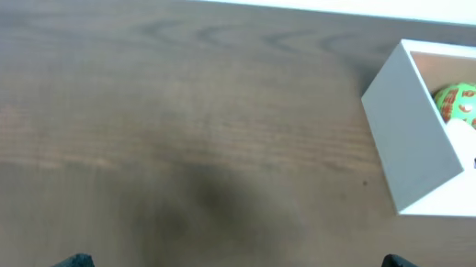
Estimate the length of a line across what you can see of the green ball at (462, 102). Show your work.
Real size ≈ 4.7 cm
Opposite edges: (459, 118), (466, 83)
Size in the image = √((466 - 459)² + (118 - 83)²) = 36 px
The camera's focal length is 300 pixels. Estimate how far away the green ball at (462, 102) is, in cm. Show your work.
Distance = focal length · real size / size in the image = 300 · 4.7 / 36 = 39.2 cm
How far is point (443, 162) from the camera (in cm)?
28.2
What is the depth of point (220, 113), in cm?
39.4
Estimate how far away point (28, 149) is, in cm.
33.4
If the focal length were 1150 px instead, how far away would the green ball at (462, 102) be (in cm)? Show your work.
Distance = focal length · real size / size in the image = 1150 · 4.7 / 36 = 150.1 cm
